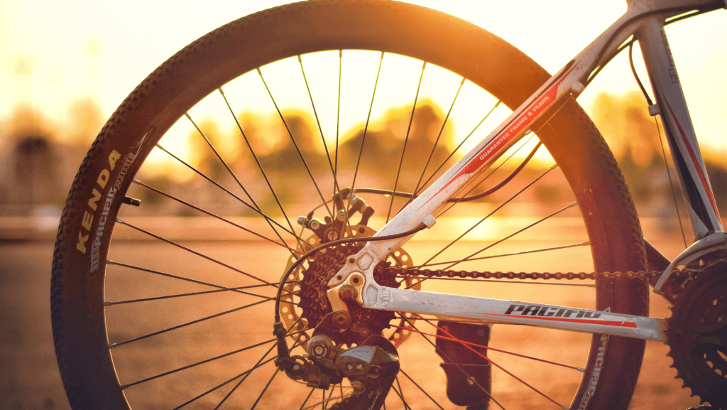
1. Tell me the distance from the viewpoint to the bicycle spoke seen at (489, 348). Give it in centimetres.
60.3 centimetres from the camera.
